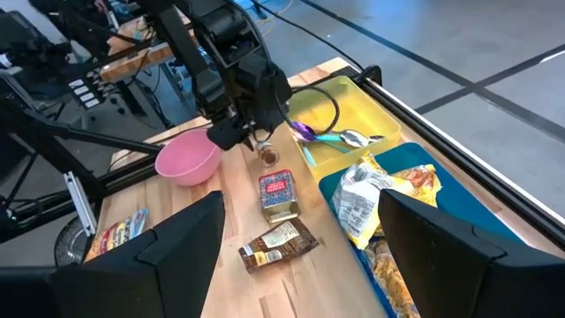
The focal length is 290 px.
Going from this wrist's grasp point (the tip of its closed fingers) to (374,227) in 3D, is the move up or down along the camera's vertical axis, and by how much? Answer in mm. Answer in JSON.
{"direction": "down", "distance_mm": 77}

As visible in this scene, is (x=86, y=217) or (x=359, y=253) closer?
(x=359, y=253)

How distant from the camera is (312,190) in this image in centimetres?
55.9

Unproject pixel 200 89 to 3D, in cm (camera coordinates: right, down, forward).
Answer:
(-17.7, -14.7, 63.7)

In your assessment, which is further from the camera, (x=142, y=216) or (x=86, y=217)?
(x=86, y=217)

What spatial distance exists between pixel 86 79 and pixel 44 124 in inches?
47.13

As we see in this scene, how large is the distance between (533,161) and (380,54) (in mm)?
1472

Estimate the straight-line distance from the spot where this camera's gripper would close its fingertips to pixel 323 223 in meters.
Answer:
0.409

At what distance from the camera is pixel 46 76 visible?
1542mm

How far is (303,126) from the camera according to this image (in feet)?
2.156

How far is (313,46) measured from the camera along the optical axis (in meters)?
2.909

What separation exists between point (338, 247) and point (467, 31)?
104.83 inches

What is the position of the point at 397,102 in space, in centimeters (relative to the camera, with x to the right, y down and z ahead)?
(26.9, -12.4, 65.9)

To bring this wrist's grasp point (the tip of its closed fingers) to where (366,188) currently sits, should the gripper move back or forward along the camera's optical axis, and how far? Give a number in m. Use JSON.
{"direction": "forward", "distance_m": 0.284}

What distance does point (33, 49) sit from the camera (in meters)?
1.420

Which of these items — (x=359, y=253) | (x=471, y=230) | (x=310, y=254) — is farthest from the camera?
(x=310, y=254)

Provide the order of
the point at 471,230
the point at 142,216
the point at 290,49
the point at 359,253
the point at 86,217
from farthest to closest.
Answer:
the point at 290,49, the point at 86,217, the point at 142,216, the point at 359,253, the point at 471,230

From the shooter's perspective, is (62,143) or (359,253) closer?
(359,253)

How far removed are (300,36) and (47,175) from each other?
2.826 metres

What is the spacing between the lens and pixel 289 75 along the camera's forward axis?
102.74 inches

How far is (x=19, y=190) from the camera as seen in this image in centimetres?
252.0

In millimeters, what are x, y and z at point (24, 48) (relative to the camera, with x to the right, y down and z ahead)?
(-1222, -514, 1357)

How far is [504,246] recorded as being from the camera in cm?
6.8

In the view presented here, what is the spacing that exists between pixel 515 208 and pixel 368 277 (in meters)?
0.244

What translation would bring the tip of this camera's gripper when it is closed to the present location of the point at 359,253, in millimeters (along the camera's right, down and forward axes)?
(106, 124, 313)

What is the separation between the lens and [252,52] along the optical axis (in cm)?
44.0
